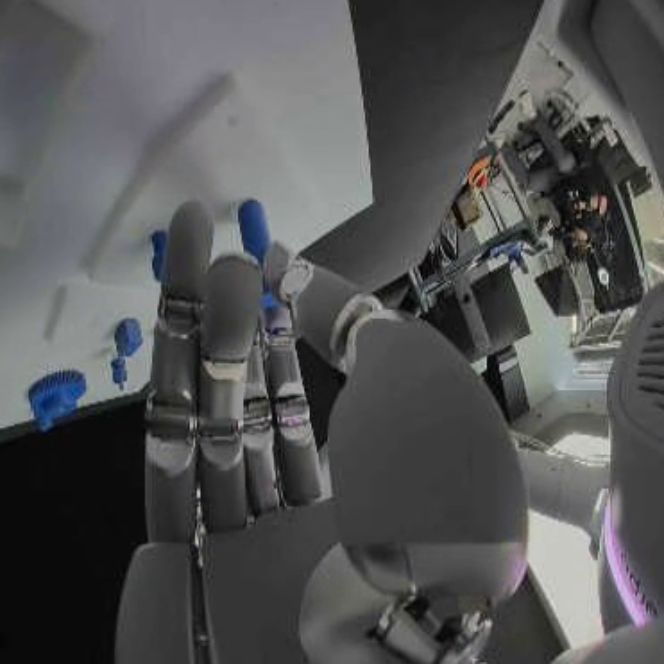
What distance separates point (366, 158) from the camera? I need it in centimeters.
approximately 14.9 cm
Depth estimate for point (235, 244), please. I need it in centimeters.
approximately 15.6 cm
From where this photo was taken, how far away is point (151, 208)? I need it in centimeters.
approximately 8.8 cm
